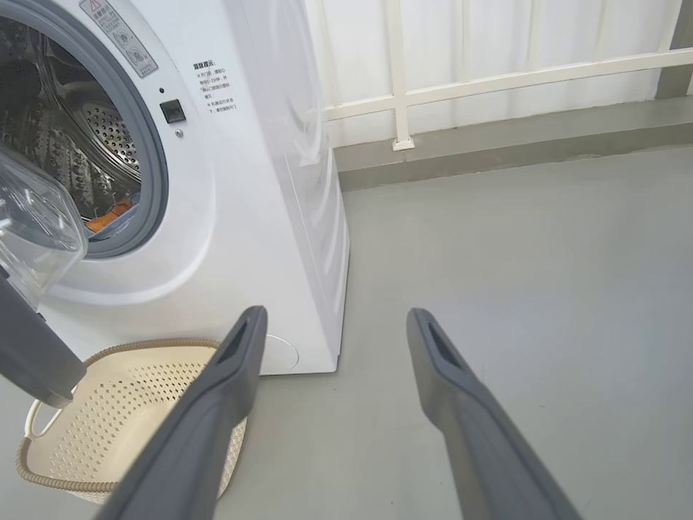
(1) Along the viewing direction, how far away is the surface at (x=314, y=305)? I need it in meters. Digits only.
Solution: 0.468
(2) Along the viewing direction, how far away is the low grey kerb located at (x=550, y=138)? I need it in meters. Digits only.
Solution: 0.999
(3) Along the viewing direction, how far away is the white railing located at (x=397, y=72)? I need it in meters. Digits only.
Solution: 0.994
(4) Along the viewing direction, how far away is the surface at (x=370, y=359)? I need it in meters. Digits only.
Solution: 0.580
(5) Along the viewing direction, how far away is the surface at (x=178, y=87)? I need it in meters. Digits only.
Solution: 0.340
(6) Along the viewing direction, how far away is the surface at (x=357, y=48)? I need it in meters. Digits only.
Solution: 0.990
